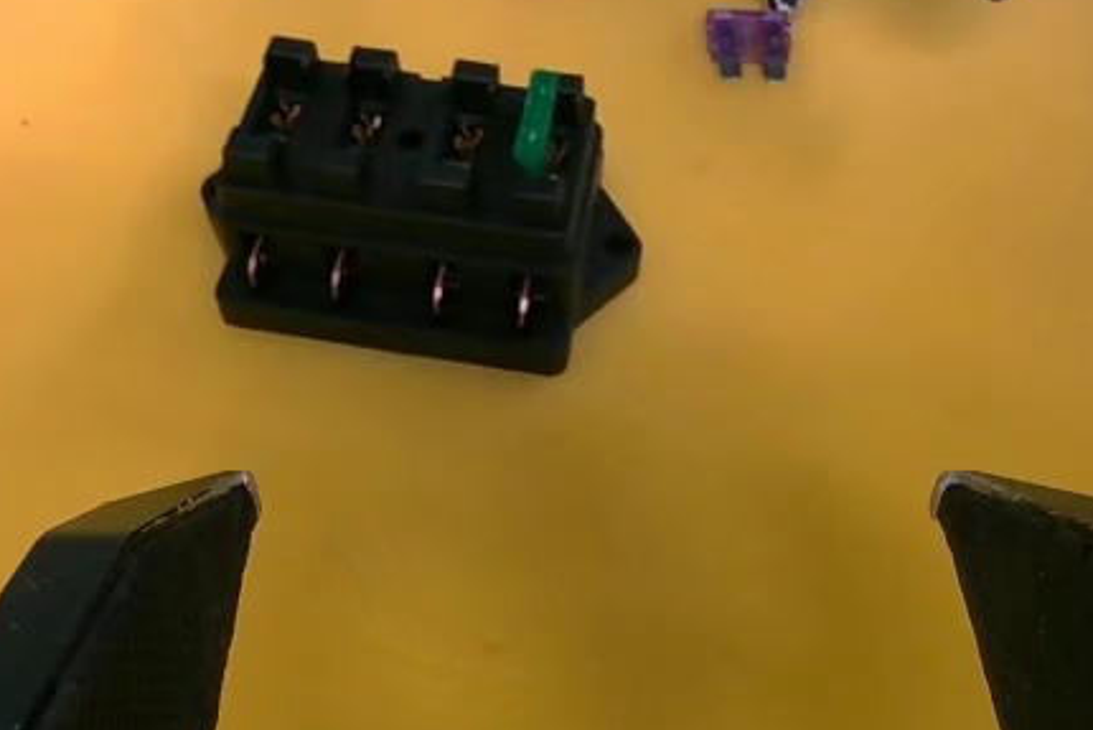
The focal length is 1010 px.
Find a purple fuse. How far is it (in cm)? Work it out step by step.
Position in the image: (753, 36)
Edge pixels: (707, 44), (789, 44)
Size in the image = 789 - 707 = 82 px
Physical size: about 1.7 cm
Depth = focal length * physical size / size in the image = 1010 * 1.7 / 82 = 20.9 cm
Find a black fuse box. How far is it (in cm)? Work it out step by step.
Position in the image: (397, 212)
Edge pixels: (213, 176), (633, 235)
Size in the image = sqrt((633 - 213)^2 + (235 - 176)^2) = 424 px
Physical size: about 7.6 cm
Depth = focal length * physical size / size in the image = 1010 * 7.6 / 424 = 18.1 cm
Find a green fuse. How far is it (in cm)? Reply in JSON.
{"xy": [535, 136], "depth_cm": 16.2}
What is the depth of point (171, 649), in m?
0.079
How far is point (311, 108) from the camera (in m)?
0.176
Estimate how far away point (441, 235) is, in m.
0.166
